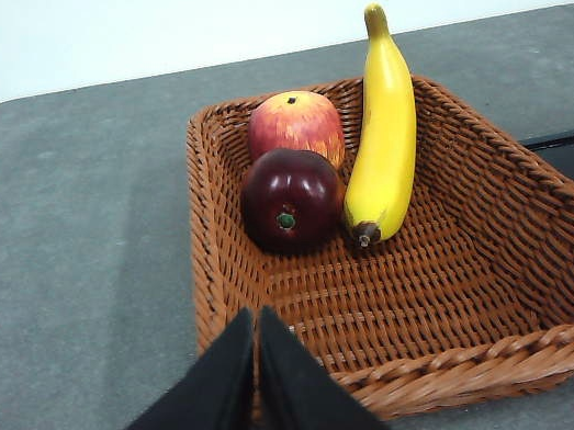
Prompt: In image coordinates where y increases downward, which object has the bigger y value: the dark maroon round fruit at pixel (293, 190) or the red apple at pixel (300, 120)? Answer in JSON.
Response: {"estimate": "the dark maroon round fruit"}

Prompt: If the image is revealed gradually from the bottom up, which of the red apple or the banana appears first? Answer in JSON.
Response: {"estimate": "the banana"}

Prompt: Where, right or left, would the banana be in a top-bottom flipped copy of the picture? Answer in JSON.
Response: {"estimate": "right"}

